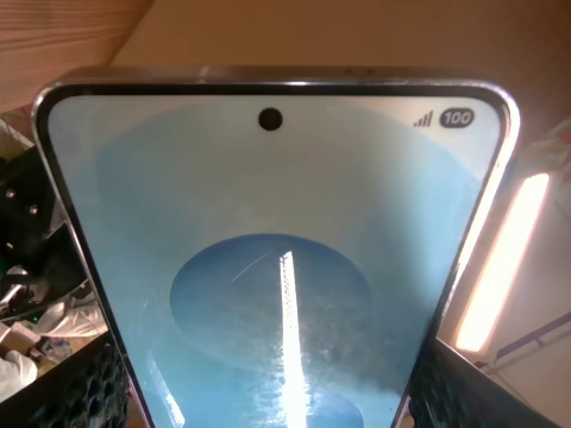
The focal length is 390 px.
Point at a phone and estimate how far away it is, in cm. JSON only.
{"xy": [276, 195], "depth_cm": 6.3}
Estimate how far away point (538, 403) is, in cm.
204.3
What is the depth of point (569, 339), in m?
2.04
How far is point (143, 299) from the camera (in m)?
0.08
